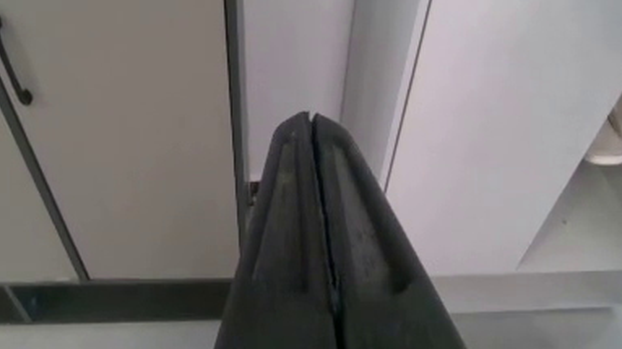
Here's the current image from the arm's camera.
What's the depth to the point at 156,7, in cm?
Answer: about 53.7 cm
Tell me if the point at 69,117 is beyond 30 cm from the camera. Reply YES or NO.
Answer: YES
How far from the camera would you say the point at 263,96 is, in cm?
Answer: about 100.9 cm
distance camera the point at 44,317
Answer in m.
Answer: about 0.983 m
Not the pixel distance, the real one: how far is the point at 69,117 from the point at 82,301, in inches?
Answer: about 20.1 in
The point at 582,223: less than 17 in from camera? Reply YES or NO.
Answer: NO
